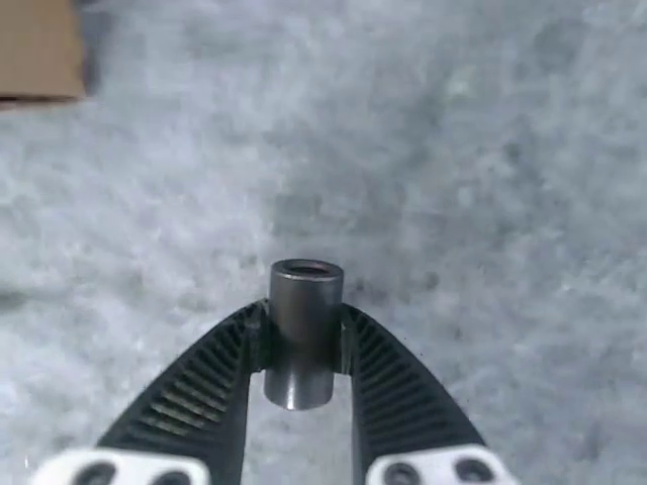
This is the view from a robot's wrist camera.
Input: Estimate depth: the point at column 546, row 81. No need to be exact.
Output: Looks like 5 in.
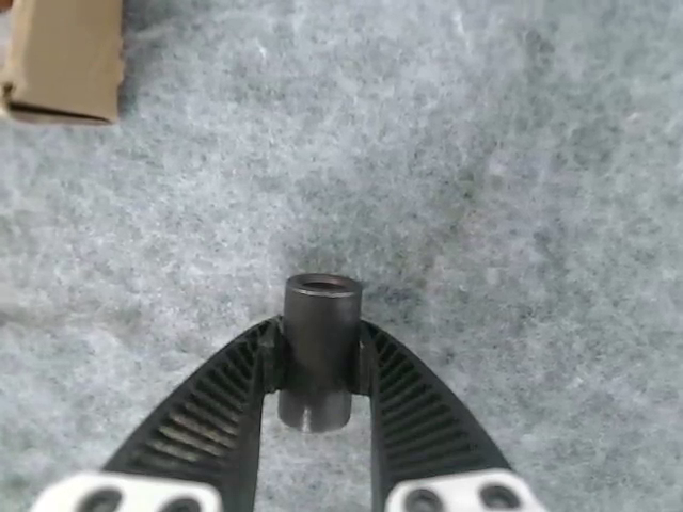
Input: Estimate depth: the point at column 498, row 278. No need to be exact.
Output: Looks like 5 in.
